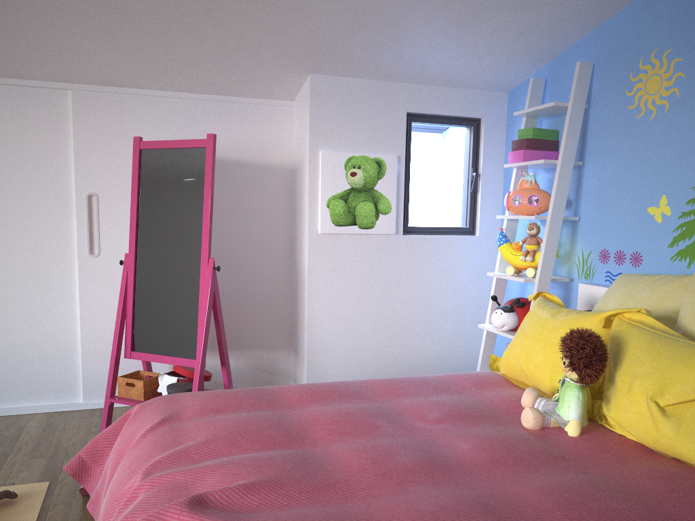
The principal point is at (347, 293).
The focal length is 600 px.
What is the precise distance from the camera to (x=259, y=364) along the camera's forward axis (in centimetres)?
366

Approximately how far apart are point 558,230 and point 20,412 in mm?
2974

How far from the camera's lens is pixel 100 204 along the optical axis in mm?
3259

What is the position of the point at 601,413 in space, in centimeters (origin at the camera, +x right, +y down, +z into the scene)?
(79, 37, 188)

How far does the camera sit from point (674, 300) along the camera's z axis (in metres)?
2.13

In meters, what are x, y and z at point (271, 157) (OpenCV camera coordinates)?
(-0.45, -0.80, 3.52)

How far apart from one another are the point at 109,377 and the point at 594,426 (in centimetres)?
231

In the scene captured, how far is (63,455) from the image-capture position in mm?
2727

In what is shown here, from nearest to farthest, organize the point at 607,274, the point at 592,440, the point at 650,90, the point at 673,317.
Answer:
the point at 592,440, the point at 673,317, the point at 650,90, the point at 607,274

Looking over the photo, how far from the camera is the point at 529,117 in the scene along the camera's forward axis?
320 centimetres

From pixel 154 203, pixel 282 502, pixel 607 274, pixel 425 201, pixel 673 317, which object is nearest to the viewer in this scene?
pixel 282 502

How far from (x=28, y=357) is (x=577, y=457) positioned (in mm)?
2861

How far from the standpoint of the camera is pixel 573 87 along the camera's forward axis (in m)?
2.86

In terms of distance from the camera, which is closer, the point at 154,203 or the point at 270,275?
the point at 154,203

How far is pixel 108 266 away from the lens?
10.9ft

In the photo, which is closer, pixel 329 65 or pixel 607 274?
pixel 607 274

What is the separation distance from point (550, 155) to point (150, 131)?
7.02ft

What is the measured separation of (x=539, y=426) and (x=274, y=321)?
6.90 feet

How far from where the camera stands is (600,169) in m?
2.84

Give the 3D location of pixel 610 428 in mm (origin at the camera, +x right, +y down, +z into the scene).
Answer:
(795, 408, 1817)

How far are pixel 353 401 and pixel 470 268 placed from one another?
5.77 ft

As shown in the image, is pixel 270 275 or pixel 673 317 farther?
pixel 270 275

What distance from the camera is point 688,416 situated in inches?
62.5
